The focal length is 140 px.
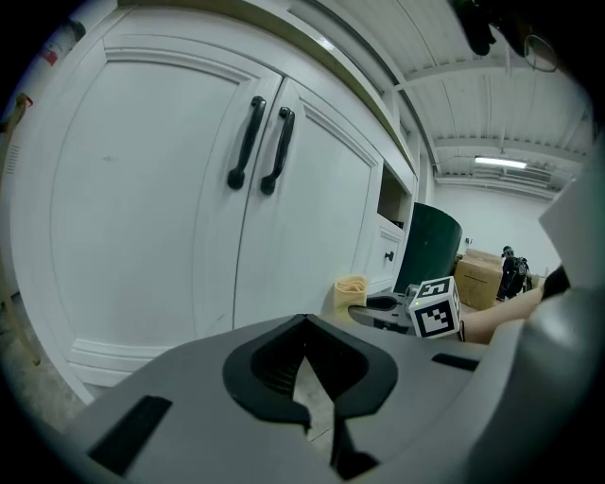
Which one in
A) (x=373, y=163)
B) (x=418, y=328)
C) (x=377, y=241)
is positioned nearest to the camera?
(x=418, y=328)

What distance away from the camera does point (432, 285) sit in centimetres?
18.4

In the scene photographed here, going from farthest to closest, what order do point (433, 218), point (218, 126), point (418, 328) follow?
point (433, 218) > point (418, 328) > point (218, 126)

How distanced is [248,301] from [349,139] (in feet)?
1.043

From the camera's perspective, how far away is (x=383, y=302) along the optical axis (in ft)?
0.872

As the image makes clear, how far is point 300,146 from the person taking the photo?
0.177 metres

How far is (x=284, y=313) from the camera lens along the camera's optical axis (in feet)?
0.712

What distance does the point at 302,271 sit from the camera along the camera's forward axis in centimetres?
22.3

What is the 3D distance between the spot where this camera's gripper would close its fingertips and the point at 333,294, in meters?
0.194

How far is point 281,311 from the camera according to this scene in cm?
21.2

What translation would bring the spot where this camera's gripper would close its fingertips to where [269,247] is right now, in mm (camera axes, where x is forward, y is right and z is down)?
(71, -51, -48)

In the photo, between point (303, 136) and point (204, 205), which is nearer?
point (204, 205)

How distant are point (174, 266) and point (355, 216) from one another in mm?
302

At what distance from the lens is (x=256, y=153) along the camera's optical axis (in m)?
0.144

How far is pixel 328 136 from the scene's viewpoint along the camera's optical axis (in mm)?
202

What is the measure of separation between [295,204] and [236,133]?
4.46 inches

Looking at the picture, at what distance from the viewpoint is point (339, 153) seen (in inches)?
8.78

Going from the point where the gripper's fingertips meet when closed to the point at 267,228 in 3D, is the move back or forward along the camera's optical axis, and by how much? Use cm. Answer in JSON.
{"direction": "forward", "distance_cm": 6.4}

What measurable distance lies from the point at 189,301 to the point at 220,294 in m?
0.037

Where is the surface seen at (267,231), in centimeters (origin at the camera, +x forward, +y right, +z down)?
(17.5, -4.4, -1.5)

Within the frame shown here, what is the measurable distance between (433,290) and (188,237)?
33.4cm

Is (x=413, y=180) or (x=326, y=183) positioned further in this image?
(x=413, y=180)

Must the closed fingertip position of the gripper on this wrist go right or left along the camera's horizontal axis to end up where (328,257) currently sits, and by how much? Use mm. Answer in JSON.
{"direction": "right", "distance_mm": 37}

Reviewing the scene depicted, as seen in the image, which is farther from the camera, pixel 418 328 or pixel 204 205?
pixel 418 328

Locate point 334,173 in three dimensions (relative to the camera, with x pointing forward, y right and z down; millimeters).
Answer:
(223, 52, -117)

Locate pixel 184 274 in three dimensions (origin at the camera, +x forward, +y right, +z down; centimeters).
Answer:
(12.5, -12.6, 3.4)

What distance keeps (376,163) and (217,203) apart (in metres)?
0.340
